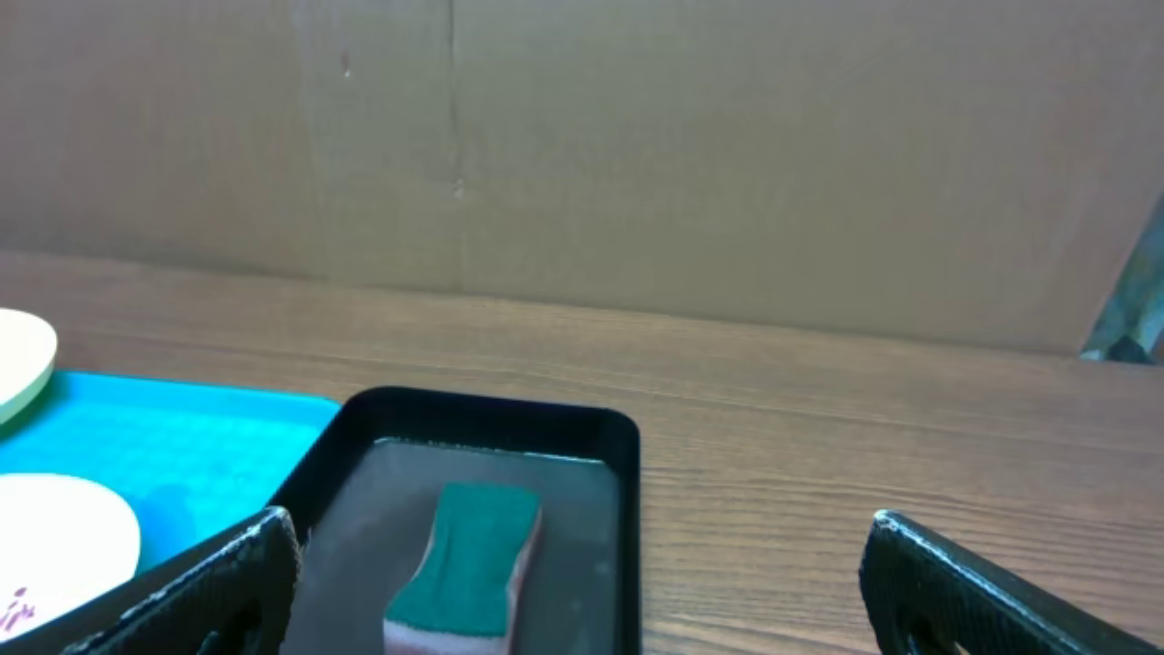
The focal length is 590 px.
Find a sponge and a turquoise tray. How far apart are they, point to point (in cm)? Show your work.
Sponge: pixel (450, 612), depth ≈ 25.3 cm
Turquoise tray: pixel (191, 446), depth ≈ 38.1 cm
Gap across the image ≈ 20.1 cm
Depth gap = 38.1 - 25.3 = 12.8 cm
Straight-line distance = √(gap across the image² + depth gap²) = √(20.1² + 12.8²) = 23.8 cm
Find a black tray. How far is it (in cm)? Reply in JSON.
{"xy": [410, 439], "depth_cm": 39.9}
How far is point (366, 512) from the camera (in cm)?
34.1
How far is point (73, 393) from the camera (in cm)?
41.6
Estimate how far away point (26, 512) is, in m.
0.313
